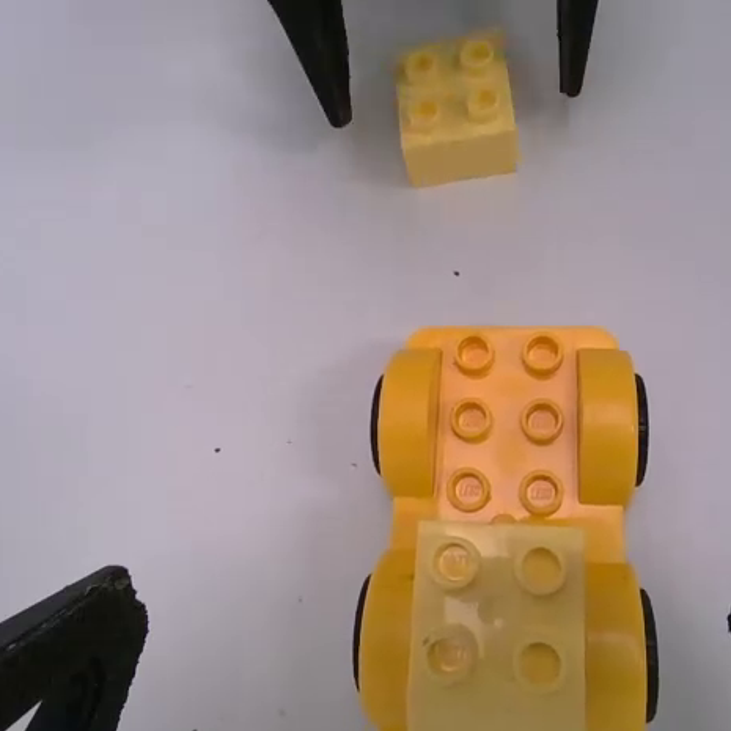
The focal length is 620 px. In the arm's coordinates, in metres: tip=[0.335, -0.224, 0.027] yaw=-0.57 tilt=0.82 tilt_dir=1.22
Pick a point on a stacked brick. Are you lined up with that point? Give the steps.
Stacked brick: at (495, 683)
Going straight down, the gripper lands at: (458, 603)
Offset right in the image ≈ 0.006 m
Offset up in the image ≈ -0.014 m
Image right, in the arm's axes = (cos(yaw), sin(yaw)) = (cos(-0.57), sin(-0.57)) = (0.842, -0.540)
Image up, in the arm's axes = (-sin(yaw), cos(yaw)) = (0.540, 0.842)
Move = offset right * image right + offset up * image up = 0.006 * (0.842, -0.540) + (-0.014) * (0.540, 0.842) = (-0.003, -0.015) m
Target = tip + move = (0.335, -0.224) + (-0.003, -0.015) = (0.332, -0.239) m
Distance to move = sqrt((-0.003)^2 + (-0.015)^2) = 0.015 m
Lined up (within 0.02 m)? 0.015 < 0.02, so yes
